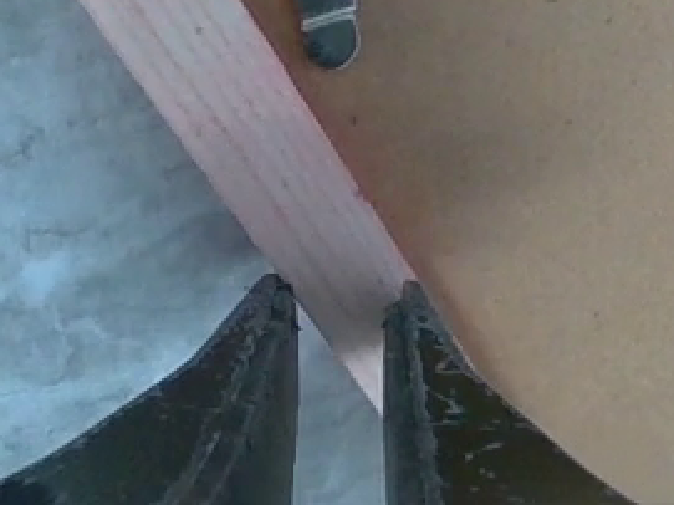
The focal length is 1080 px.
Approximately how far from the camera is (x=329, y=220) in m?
0.15

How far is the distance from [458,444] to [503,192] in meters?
0.08

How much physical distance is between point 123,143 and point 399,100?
39 mm

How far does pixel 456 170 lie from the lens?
15.7 centimetres

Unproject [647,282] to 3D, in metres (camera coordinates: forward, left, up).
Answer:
(0.179, -0.052, -0.005)

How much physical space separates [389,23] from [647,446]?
101 millimetres

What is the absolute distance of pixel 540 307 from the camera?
17.5cm

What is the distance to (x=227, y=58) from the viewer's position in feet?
0.43

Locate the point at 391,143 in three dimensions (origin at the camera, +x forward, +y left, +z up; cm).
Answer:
(15.1, -0.8, 1.6)

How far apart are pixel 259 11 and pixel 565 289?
0.07 m

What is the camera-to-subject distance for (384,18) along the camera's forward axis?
14.1 centimetres

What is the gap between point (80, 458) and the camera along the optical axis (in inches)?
3.41

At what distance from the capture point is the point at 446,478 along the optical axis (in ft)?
0.26

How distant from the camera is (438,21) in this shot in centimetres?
14.4

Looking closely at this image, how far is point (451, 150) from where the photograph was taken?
155 millimetres

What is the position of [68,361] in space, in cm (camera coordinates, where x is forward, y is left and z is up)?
(16.4, 4.0, -1.6)
